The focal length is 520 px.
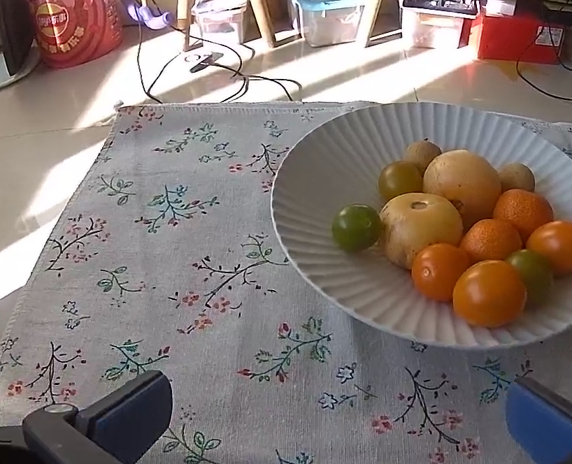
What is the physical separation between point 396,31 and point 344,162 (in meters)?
1.043

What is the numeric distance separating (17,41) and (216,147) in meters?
1.114

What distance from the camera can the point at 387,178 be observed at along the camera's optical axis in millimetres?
320

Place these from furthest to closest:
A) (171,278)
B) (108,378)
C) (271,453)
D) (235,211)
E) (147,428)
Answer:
(235,211) > (171,278) > (108,378) > (271,453) > (147,428)

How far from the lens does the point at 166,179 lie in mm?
373

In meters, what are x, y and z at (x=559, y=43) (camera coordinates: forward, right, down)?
(1.110, 0.668, -0.482)

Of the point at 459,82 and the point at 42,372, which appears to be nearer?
the point at 42,372

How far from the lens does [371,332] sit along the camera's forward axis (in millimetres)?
275

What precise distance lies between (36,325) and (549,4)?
1.242 metres

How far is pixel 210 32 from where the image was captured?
4.046 feet

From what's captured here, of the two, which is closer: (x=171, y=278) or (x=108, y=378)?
(x=108, y=378)

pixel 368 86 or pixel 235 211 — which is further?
pixel 368 86

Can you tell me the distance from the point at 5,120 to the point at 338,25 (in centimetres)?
83.9

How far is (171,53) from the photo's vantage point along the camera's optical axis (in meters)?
1.228

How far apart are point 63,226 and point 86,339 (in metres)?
0.106

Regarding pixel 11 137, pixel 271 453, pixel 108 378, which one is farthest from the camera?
pixel 11 137

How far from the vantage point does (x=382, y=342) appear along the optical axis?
0.270 meters

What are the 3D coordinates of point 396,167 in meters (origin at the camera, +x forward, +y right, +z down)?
(0.321, 0.069, -0.041)

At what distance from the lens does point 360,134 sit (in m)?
0.354

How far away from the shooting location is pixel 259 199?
0.352 meters

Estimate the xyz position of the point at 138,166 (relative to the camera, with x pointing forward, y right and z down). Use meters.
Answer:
(0.387, -0.113, -0.050)

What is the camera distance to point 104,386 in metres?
0.253

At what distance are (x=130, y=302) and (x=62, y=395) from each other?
71mm
